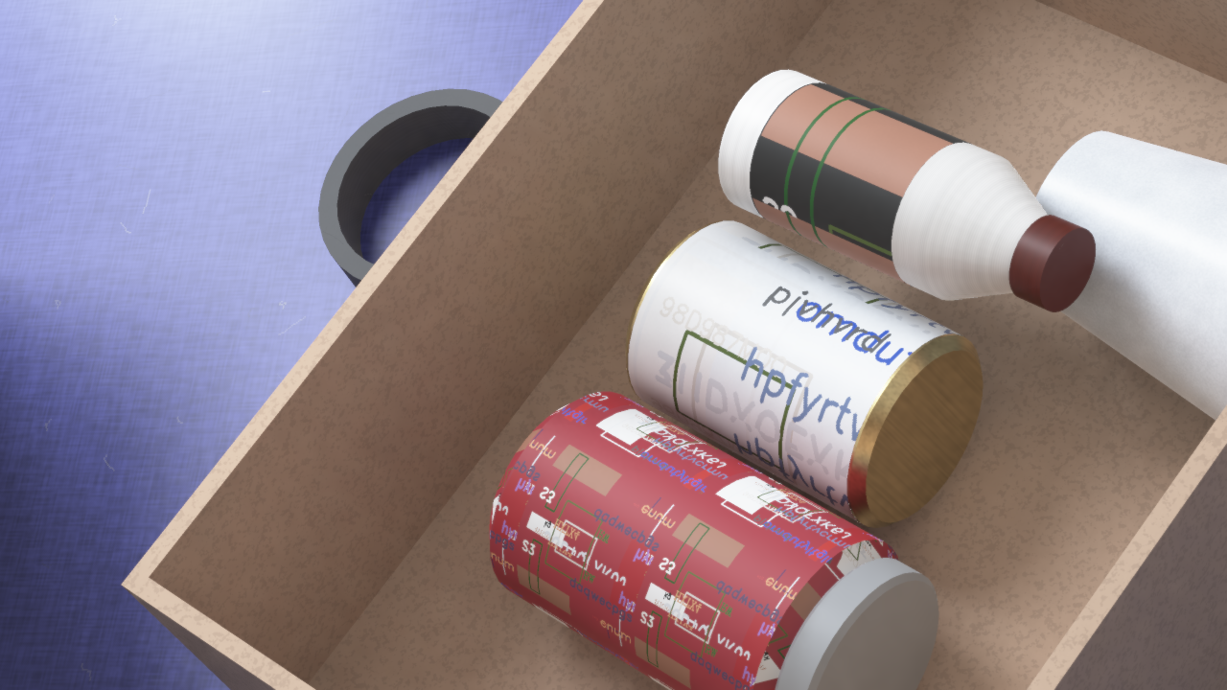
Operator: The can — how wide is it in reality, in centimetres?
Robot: 7.3
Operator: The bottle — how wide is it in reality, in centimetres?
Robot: 5.2
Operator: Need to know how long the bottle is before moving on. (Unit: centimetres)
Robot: 14.1
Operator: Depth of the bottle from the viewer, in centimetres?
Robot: 108.4
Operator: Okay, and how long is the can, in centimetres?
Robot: 12.7
